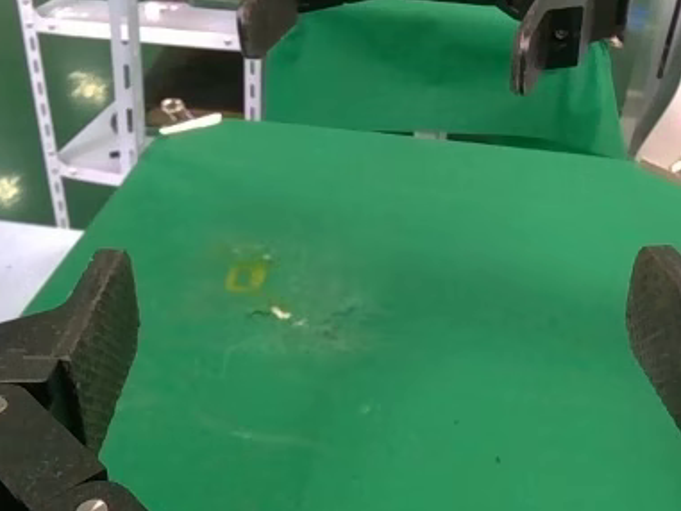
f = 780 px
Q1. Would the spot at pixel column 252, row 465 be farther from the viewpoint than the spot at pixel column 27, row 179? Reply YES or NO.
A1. NO

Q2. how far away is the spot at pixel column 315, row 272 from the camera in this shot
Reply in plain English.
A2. Looks like 65.4 centimetres.

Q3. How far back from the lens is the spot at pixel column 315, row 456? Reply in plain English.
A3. I'd estimate 49.7 centimetres.

